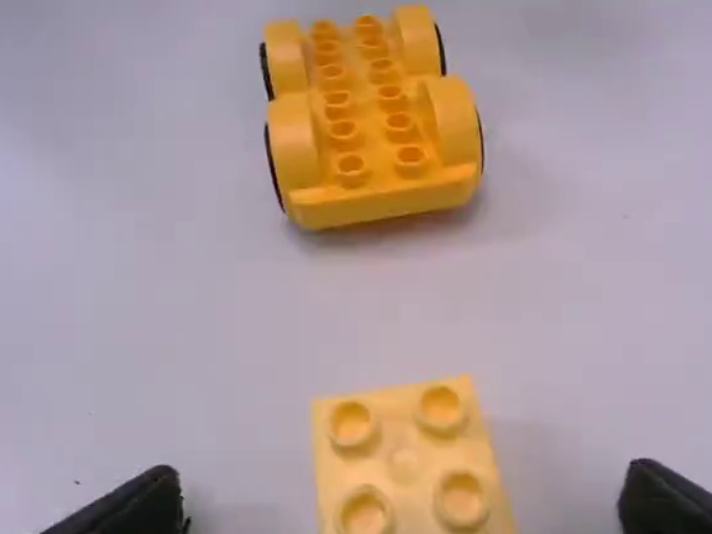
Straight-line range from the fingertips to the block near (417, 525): 0.014 metres.
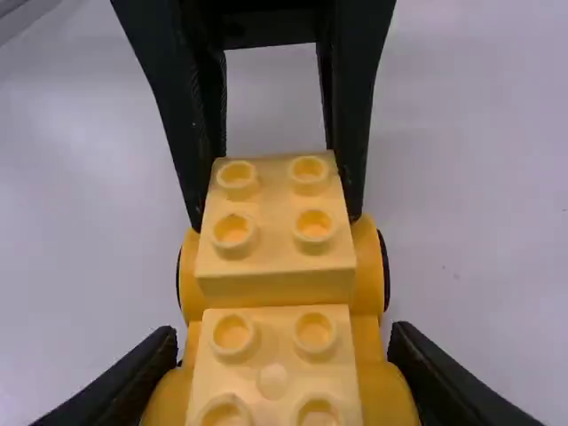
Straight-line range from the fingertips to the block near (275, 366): 0.028 metres.
